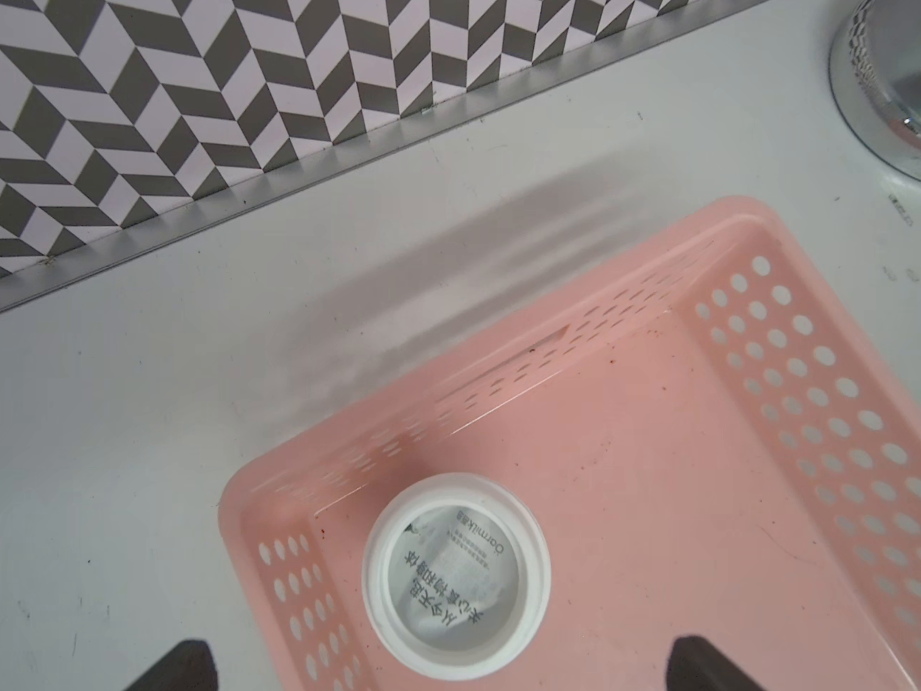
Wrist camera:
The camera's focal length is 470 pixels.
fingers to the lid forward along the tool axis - 6.7 cm
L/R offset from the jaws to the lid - right 1.6 cm
